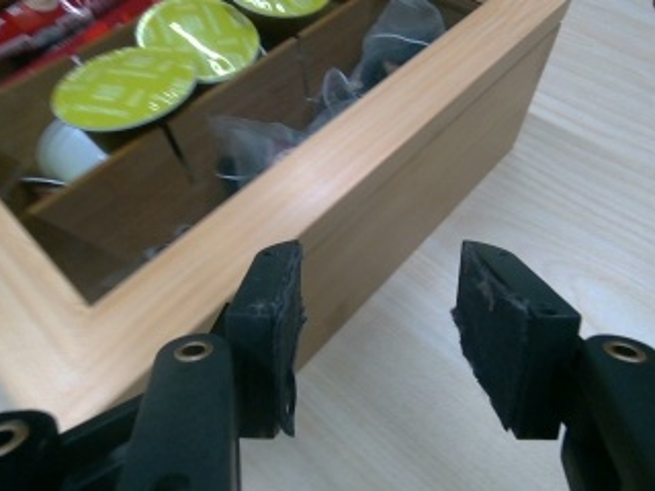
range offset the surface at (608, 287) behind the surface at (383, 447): 2.9 centimeters.
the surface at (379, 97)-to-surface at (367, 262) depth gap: 2.6 centimeters.
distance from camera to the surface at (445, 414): 17.4 centimeters.
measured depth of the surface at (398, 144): 13.6 centimeters.
